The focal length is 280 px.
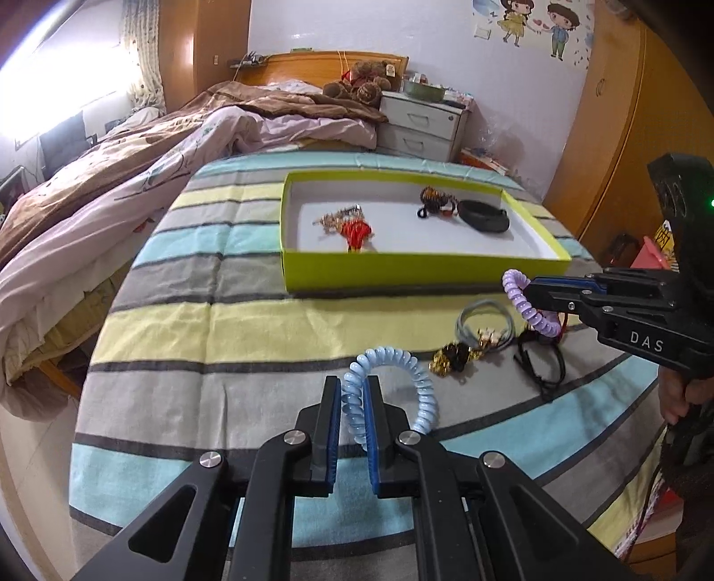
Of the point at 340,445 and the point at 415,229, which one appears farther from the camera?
the point at 415,229

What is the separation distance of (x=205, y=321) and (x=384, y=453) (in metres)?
0.141

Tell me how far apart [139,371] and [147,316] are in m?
0.044

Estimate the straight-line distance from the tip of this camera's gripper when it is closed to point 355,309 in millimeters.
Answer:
64

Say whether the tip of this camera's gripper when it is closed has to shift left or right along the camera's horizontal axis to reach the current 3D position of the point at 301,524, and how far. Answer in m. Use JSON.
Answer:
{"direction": "left", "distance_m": 0.023}

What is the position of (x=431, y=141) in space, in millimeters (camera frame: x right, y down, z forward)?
(367, -817, 1083)

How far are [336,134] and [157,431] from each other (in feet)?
3.687

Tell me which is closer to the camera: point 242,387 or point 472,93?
point 242,387

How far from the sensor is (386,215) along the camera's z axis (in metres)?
0.268

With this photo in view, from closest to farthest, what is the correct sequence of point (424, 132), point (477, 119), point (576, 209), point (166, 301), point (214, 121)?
point (166, 301) → point (214, 121) → point (576, 209) → point (424, 132) → point (477, 119)

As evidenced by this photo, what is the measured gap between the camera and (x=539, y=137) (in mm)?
1082

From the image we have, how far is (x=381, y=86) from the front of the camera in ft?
3.382

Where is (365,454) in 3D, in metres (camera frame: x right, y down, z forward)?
(0.005, 0.070, 0.123)

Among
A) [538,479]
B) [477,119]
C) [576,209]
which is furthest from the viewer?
[477,119]

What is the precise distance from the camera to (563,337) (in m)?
0.189

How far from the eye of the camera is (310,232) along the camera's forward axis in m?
0.235

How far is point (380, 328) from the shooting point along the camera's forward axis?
176 mm

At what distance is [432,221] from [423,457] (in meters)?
0.254

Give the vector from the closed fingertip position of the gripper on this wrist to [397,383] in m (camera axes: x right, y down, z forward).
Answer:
(0.025, 0.006, 0.021)

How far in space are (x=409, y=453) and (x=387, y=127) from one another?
1423 mm

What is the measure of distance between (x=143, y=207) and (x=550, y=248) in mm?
706

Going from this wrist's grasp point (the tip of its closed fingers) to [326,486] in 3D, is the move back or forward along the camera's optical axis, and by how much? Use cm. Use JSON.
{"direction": "back", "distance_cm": 6.8}

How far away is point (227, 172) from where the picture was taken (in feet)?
1.061

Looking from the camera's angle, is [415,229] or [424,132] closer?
[415,229]

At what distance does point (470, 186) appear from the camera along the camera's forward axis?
30.0 cm

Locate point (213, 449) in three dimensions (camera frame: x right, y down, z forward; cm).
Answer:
(-7.1, 6.9, 11.3)

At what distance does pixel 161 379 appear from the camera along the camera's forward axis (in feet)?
0.419
